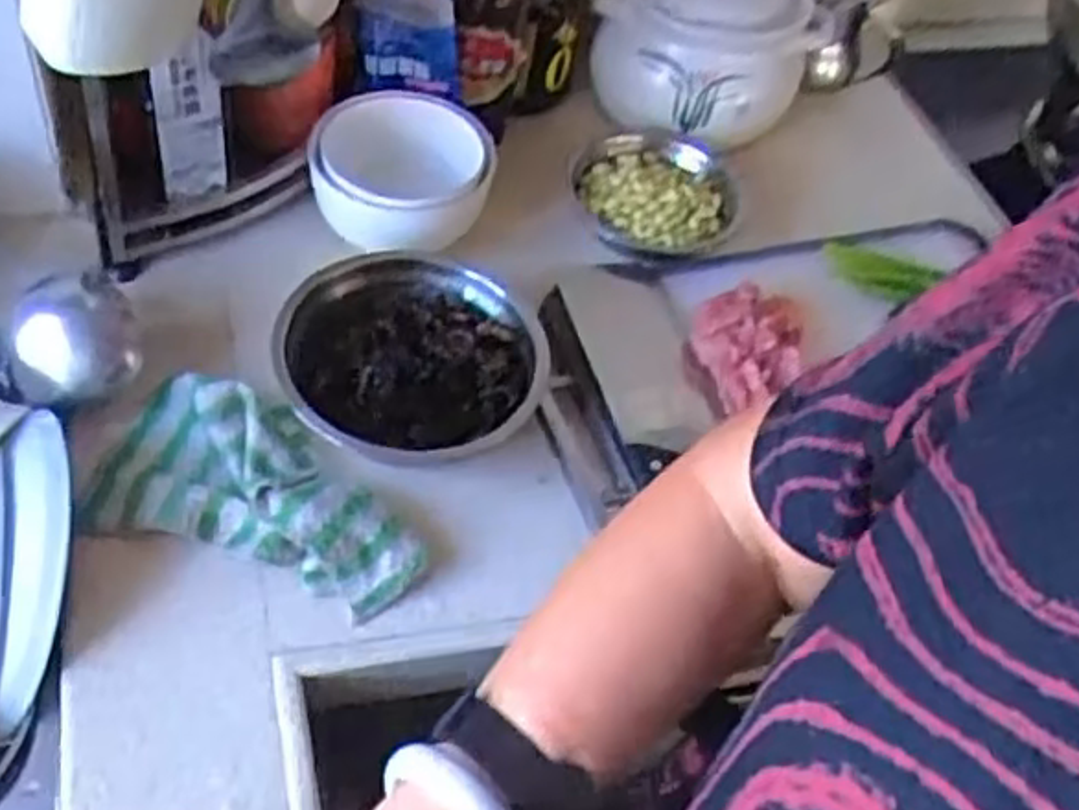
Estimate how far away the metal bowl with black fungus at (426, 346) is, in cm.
71.9
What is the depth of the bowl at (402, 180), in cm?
81.3
